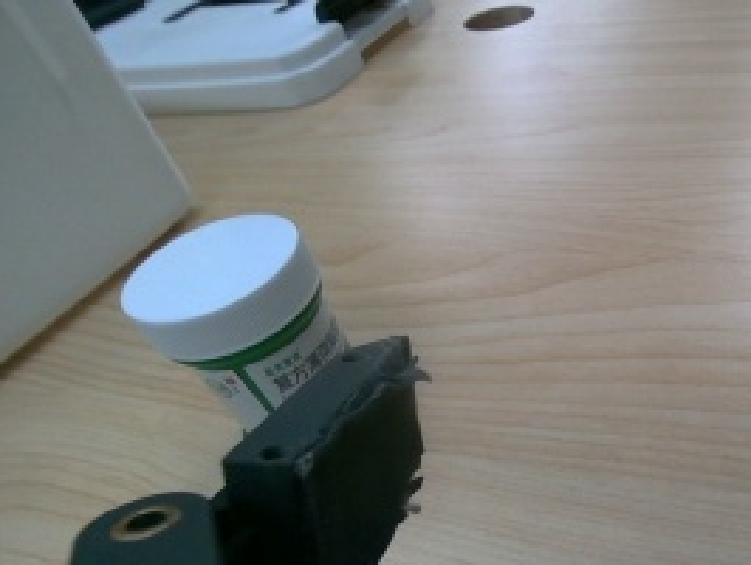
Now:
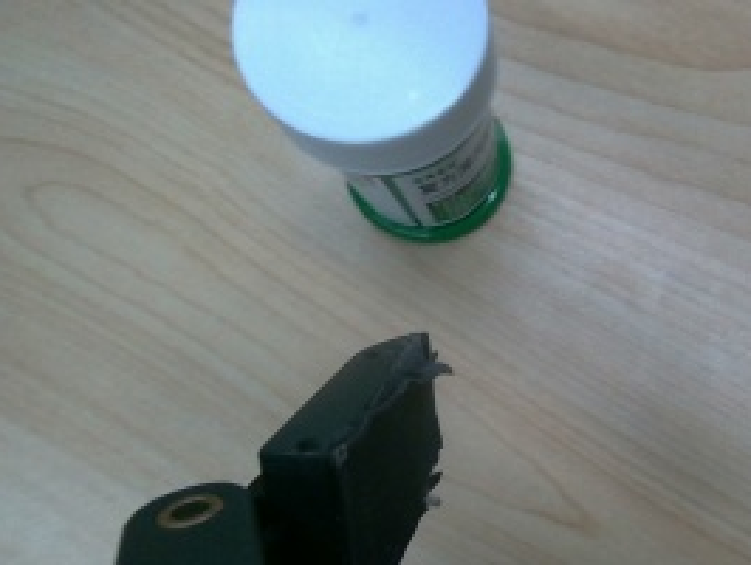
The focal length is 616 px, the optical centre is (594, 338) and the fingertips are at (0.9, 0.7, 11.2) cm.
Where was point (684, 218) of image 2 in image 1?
[529, 384]
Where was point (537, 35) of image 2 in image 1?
[391, 310]
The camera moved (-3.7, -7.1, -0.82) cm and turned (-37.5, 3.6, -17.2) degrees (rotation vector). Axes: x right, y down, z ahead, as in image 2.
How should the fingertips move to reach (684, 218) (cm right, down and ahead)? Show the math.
Same point in image 1: (529, 384)
Lens distortion: small
With the camera's turn undone = (529, 384) rotated by (37.5, -3.6, 17.2) degrees = (529, -96)
Shift in y = -96 - 218 = -314 px
Pixels from centre = -96 - 338 = -434 px
Depth = (focal length · move down - pixels from centre · move ahead) / shift = (616 · (-7.1) - (-434) · (-0.82)) / (-314) = (-4373.6 - 355.88) / (-314) = -4729.48 / (-314) = 15.1 cm
Right of the camera = (x - centre x) · depth / focal length = (684 - 594) · 15.1 / 616 = 2.2 cm
Down from the camera = (y - centre y) · depth / focal length = (218 - 338) · 15.1 / 616 = -2.9 cm
From the fingertips = (right, down, depth) - fingertips = (2.2, -2.9, 15.1) - (0.9, 0.7, 11.2) = (1.3, -3.6, 3.9) cm
Between the fingers? no
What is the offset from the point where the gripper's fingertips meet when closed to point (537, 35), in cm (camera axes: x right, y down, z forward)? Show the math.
Same point in image 1: (391, 310)
Lens distortion: small
With the camera's turn undone = (391, 310) rotated by (37.5, -3.6, 17.2) degrees = (366, -287)
Shift in y = -287 - 35 = -322 px
Pixels from centre = -287 - 338 = -625 px
Depth = (focal length · move down - pixels from centre · move ahead) / shift = (616 · (-7.1) - (-625) · (-0.82)) / (-322) = (-4373.6 - 512.5) / (-322) = -4886.1 / (-322) = 15.2 cm
Right of the camera = (x - centre x) · depth / focal length = (537 - 594) · 15.2 / 616 = -1.4 cm
Down from the camera = (y - centre y) · depth / focal length = (35 - 338) · 15.2 / 616 = -7.5 cm
From the fingertips = (right, down, depth) - fingertips = (-1.4, -7.5, 15.2) - (0.9, 0.7, 11.2) = (-2.3, -8.2, 4.0) cm
Between the fingers? no
